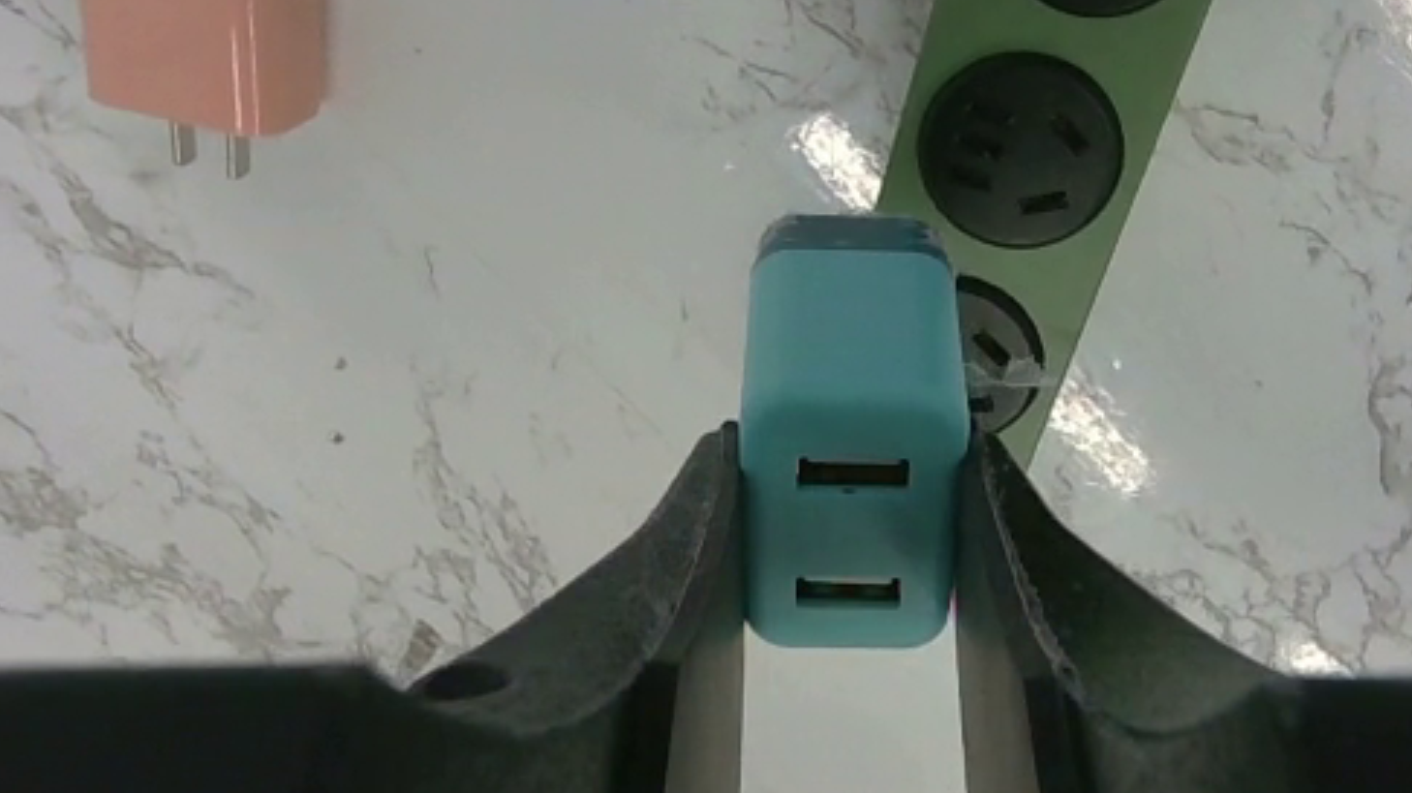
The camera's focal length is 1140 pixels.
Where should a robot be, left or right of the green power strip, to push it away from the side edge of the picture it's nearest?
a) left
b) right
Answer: b)
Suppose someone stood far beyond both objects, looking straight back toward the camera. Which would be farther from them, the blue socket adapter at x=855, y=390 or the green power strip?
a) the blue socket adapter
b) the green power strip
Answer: a)
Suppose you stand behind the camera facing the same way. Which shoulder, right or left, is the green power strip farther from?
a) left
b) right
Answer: a)
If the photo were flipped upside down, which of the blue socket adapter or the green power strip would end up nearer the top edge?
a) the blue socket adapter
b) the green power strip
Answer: a)
